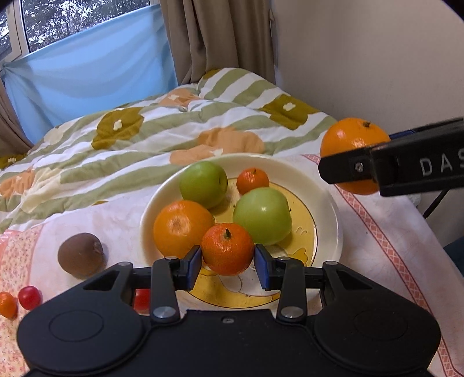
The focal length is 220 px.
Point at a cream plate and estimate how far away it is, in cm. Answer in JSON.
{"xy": [328, 203], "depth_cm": 20.8}
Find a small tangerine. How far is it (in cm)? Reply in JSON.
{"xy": [253, 180], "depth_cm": 23.6}
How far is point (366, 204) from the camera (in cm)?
23.9
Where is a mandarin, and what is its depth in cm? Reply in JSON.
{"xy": [228, 249], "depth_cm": 13.4}
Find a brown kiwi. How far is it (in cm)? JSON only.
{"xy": [81, 254], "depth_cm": 18.9}
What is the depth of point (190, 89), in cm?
103.3
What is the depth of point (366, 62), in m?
0.588
